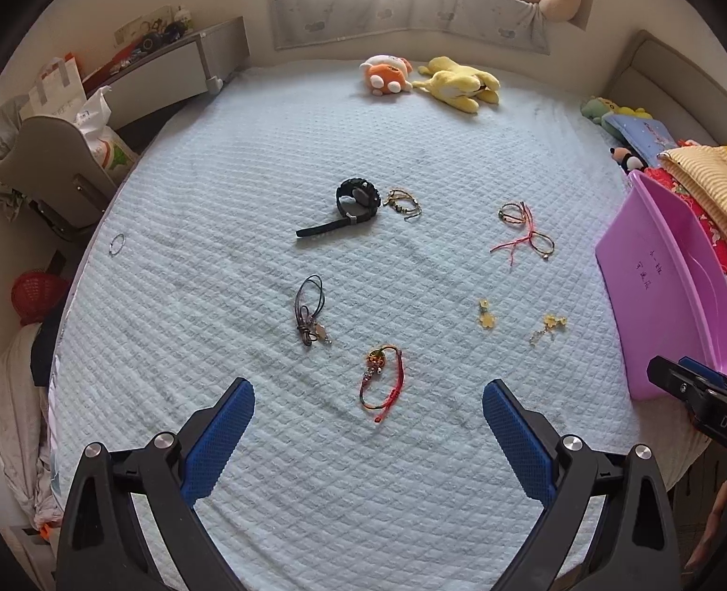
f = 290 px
nearest pick (the point at (518, 146), the point at (581, 400)): point at (581, 400)
distance from camera to the quilt @ (256, 140) (inches): 21.5
the point at (446, 178) depth (from camera) (inches): 19.2
nearest to cam (the point at (416, 527)|the point at (172, 148)): point at (416, 527)
the point at (605, 258) distance from viewpoint (inches): 15.1
